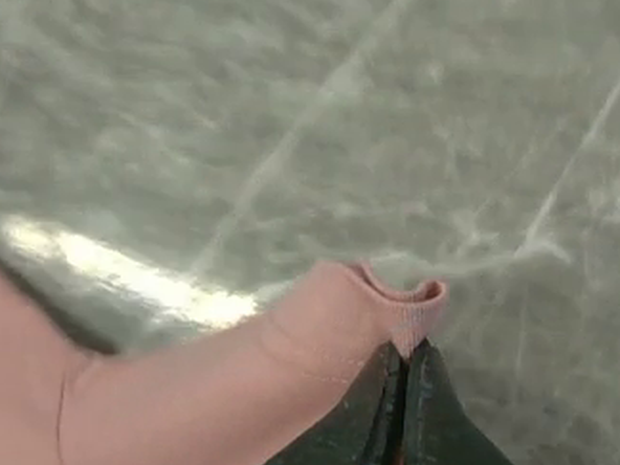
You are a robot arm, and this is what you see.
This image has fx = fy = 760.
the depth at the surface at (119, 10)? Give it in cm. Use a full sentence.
From where the picture was taken, the surface at (119, 10) is about 40.0 centimetres away.

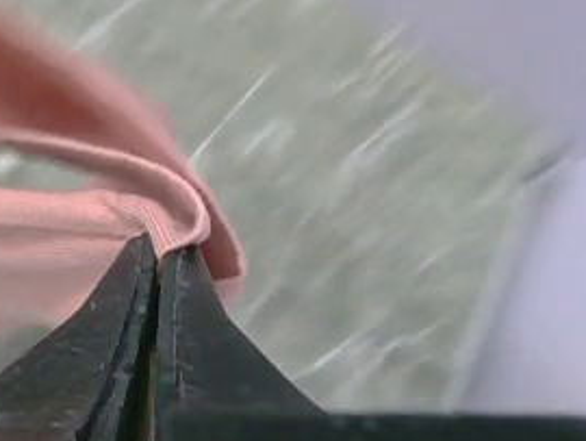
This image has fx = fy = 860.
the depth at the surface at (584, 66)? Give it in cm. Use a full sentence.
From where the picture was taken, the surface at (584, 66) is about 66.6 centimetres away.

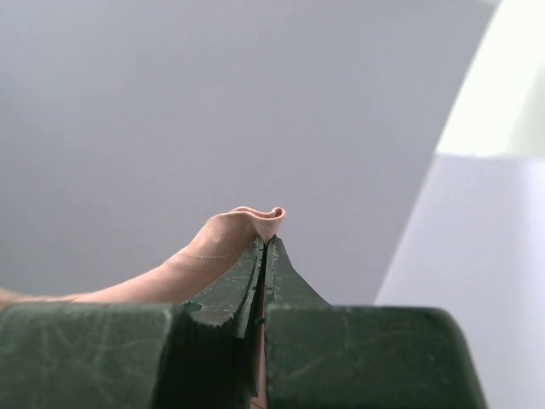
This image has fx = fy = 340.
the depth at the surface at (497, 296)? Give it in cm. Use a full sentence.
From where the picture was taken, the surface at (497, 296) is about 60.7 centimetres away.

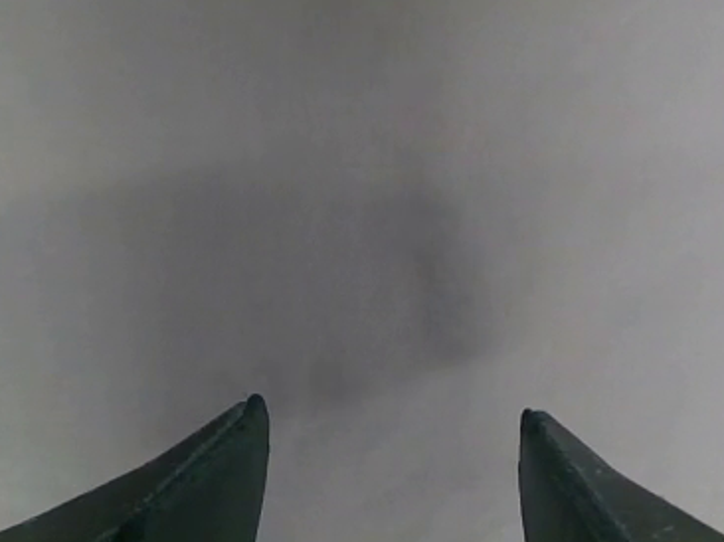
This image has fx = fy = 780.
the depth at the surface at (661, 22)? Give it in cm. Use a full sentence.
From where the picture was taken, the surface at (661, 22) is about 17.5 centimetres away.

